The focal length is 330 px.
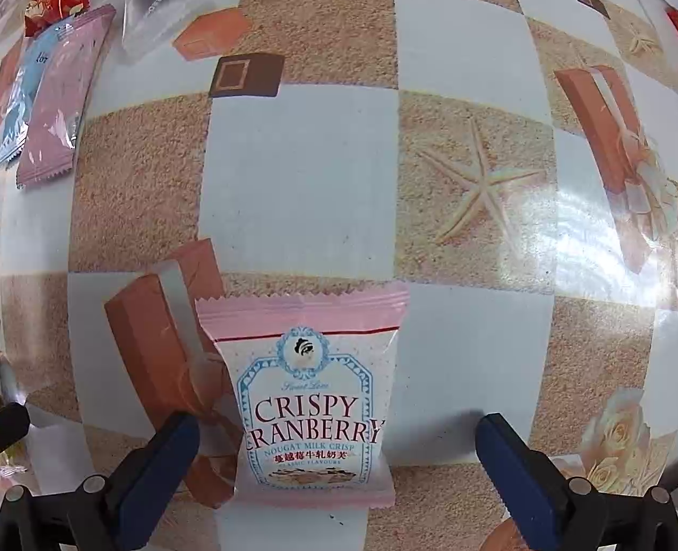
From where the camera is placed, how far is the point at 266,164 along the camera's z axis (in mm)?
95

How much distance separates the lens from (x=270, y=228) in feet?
0.314

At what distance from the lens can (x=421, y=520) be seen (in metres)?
0.097

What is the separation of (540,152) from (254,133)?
9.6 cm

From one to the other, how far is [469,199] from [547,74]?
0.238 feet

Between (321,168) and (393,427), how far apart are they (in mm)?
83

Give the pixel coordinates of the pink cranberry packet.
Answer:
[310,402]

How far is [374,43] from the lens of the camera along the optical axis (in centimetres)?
9.4

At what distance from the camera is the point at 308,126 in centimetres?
9.5

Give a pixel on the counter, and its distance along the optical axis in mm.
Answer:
(310, 178), 95 mm

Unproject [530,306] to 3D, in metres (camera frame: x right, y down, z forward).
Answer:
(0.064, 0.009, 0.097)

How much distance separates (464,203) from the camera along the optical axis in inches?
3.78

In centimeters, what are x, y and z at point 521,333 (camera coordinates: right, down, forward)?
(6.1, 1.8, 9.7)

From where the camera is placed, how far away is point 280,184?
9.5 centimetres

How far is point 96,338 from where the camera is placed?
0.095 m

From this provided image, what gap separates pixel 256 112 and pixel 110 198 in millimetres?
59
